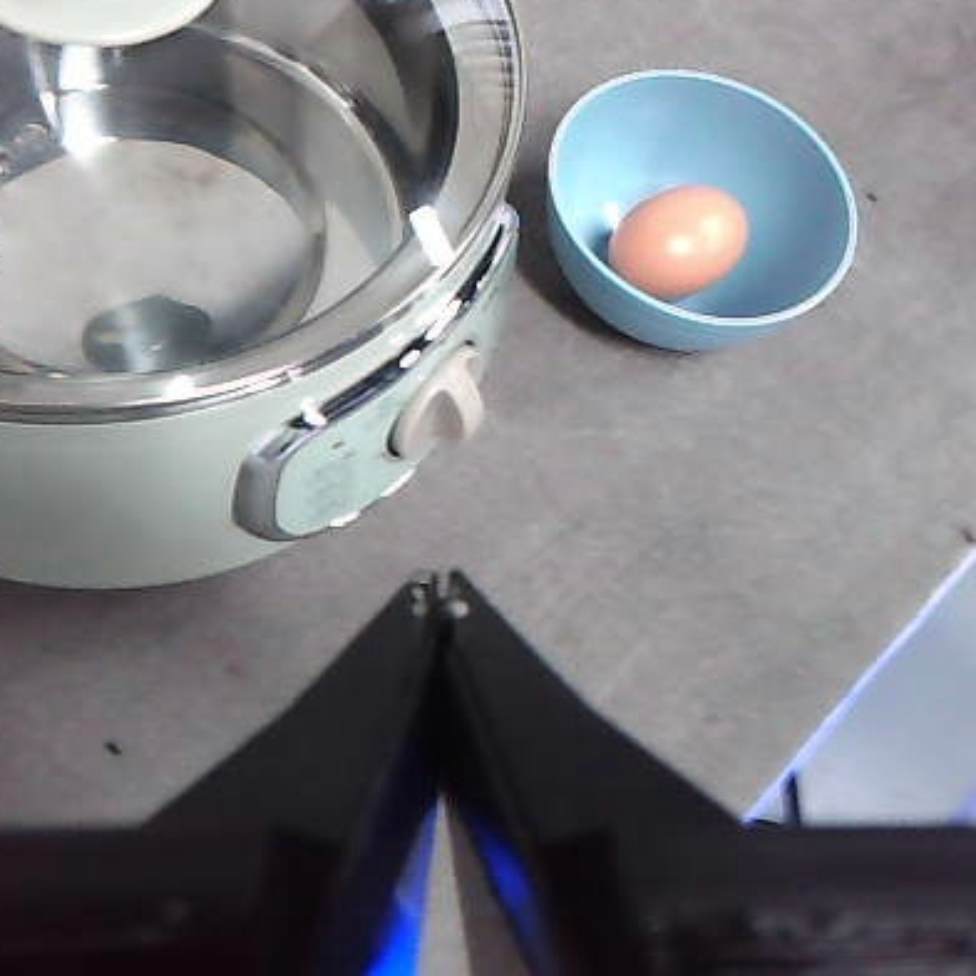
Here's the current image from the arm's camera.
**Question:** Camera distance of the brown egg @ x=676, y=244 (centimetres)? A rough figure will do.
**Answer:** 42

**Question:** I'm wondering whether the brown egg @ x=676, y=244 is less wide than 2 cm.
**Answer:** nope

